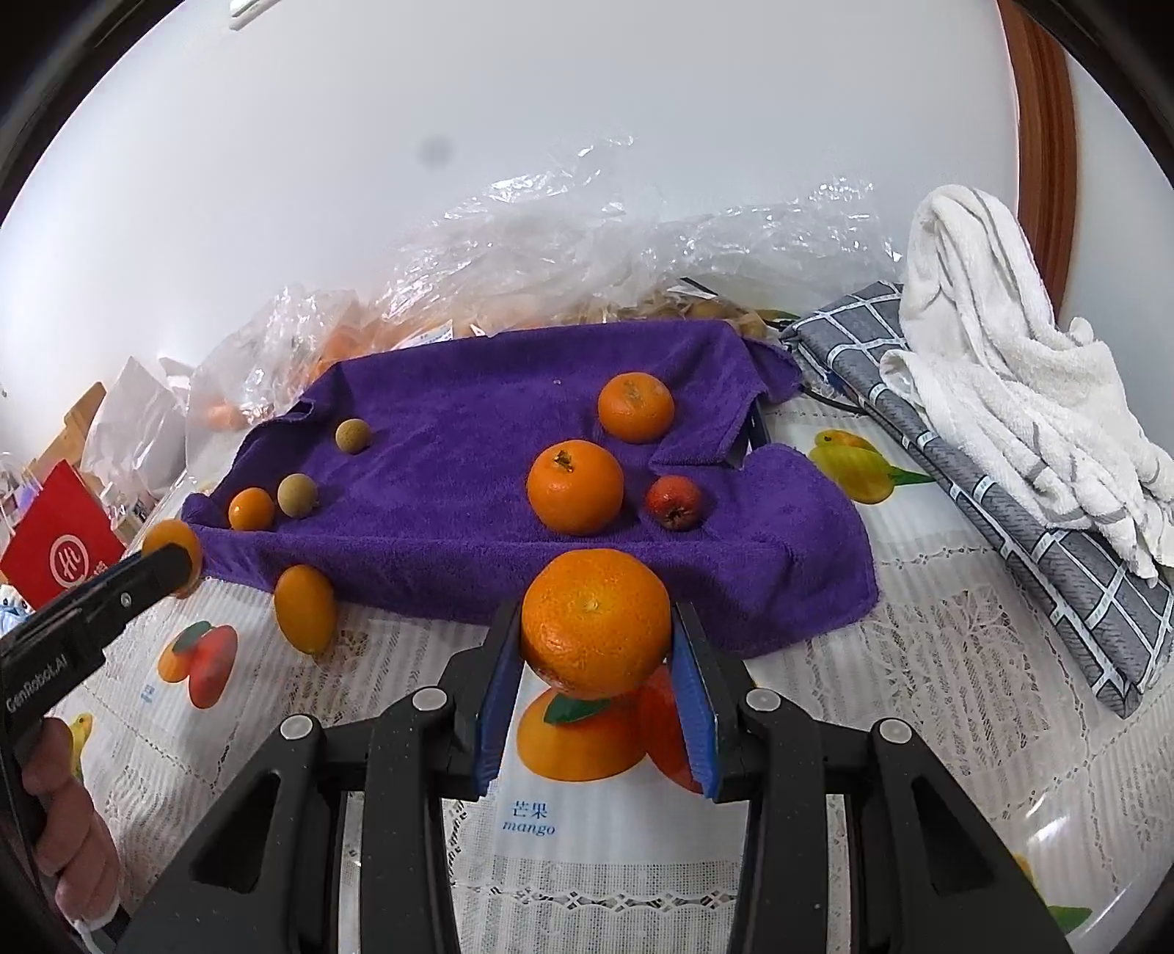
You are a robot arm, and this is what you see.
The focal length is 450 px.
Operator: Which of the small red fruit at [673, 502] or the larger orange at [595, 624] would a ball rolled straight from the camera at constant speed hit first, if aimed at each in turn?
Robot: the larger orange
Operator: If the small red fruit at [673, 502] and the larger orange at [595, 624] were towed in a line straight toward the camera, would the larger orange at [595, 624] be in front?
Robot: yes
